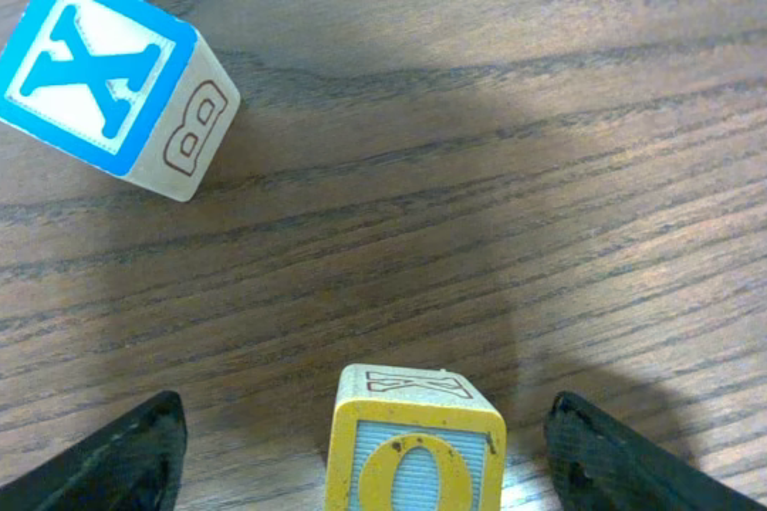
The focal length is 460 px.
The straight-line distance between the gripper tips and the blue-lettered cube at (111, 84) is 3 inches.
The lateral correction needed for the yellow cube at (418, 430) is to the right.
